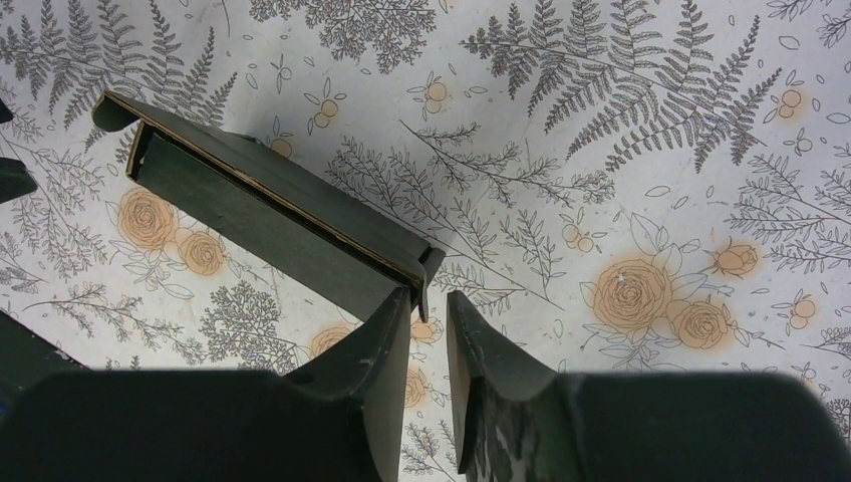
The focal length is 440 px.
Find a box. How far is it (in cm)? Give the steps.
Location: (344, 250)
Endpoints: (95, 105), (424, 297)
Size in the image = √((424 − 95)² + (297 − 105)²) = 381 px
Real size ≈ 13.4 cm
Depth = focal length × real size ÷ size in the image = 440 × 13.4 ÷ 381 = 15.5 cm
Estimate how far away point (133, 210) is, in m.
0.265
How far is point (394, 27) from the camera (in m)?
0.232
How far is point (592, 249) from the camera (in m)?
0.237
